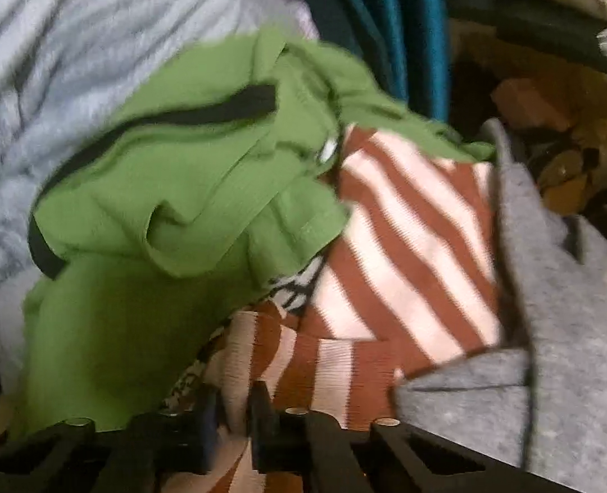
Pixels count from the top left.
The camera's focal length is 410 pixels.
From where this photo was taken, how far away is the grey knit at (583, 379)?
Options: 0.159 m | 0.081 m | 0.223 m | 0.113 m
0.159 m
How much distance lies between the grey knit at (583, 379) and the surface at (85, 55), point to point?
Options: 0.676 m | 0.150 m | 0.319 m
0.319 m
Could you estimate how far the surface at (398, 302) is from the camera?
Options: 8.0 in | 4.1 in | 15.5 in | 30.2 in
8.0 in
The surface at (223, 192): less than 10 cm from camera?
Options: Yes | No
No
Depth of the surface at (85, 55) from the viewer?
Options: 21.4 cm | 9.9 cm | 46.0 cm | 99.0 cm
21.4 cm
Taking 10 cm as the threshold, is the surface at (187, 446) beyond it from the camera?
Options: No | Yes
No
